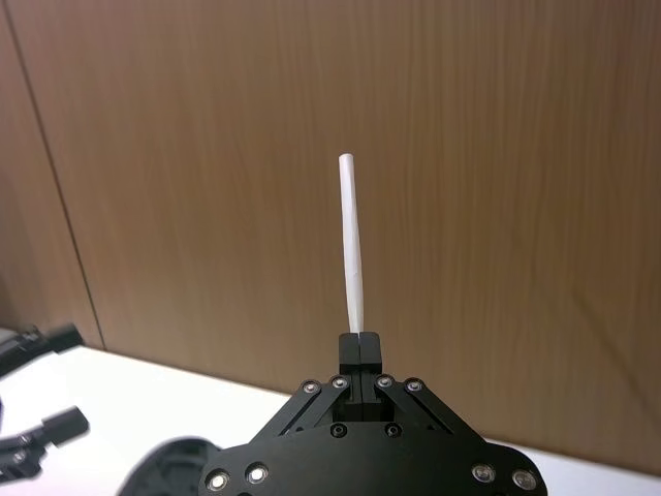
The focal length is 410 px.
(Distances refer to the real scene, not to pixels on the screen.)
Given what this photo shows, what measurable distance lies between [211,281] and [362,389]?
1.372 ft

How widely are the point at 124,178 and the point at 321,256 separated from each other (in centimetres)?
29.4

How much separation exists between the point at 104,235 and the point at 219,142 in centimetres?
26.5

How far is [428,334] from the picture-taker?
430mm

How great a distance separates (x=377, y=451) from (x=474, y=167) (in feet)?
0.98

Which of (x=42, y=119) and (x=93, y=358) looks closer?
(x=42, y=119)

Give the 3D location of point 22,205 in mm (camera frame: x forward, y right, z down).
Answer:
(642, -496, -69)

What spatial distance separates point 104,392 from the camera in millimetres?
579

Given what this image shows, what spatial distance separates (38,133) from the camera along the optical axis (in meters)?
0.57

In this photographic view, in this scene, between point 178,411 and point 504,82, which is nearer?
point 504,82

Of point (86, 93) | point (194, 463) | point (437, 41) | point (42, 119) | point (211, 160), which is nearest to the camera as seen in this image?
point (194, 463)

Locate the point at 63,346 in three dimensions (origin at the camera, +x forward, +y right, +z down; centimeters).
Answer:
(28.9, -19.3, 7.1)

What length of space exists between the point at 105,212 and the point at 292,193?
0.31 m

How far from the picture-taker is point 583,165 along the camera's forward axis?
1.047 ft

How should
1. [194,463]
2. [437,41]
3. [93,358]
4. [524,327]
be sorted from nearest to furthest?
1. [194,463]
2. [437,41]
3. [524,327]
4. [93,358]

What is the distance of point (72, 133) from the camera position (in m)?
0.54

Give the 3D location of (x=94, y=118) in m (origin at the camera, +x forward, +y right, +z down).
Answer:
(0.519, -0.307, -0.168)

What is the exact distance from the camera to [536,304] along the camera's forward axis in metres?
0.37

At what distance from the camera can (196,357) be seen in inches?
23.48

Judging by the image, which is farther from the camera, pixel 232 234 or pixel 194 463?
pixel 232 234

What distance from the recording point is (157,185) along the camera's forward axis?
514 mm

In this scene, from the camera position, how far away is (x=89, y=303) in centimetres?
66.1

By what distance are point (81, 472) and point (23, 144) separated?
0.46m
